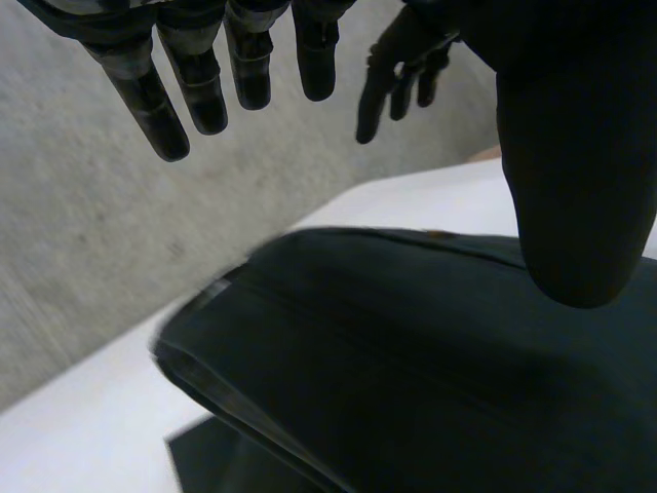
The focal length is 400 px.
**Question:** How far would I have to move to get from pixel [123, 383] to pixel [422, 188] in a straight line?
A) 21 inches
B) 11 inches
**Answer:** A

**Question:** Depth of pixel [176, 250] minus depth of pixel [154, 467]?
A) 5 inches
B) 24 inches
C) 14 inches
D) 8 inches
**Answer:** C

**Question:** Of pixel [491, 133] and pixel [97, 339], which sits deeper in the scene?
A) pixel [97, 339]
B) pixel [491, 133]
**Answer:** B

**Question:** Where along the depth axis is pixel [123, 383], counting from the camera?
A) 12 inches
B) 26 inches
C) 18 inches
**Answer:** C

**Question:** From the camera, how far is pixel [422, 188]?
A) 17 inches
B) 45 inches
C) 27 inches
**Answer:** C

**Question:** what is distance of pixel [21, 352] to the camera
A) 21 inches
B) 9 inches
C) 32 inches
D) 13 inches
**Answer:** A

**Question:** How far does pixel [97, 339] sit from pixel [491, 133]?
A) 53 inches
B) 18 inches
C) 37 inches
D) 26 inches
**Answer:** A

